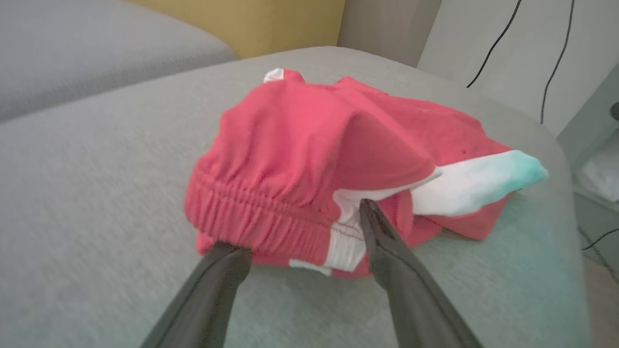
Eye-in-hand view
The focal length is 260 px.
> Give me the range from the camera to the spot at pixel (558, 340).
140 millimetres
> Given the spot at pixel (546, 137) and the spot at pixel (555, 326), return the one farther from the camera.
the spot at pixel (546, 137)
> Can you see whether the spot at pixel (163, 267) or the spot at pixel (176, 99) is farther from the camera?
the spot at pixel (176, 99)
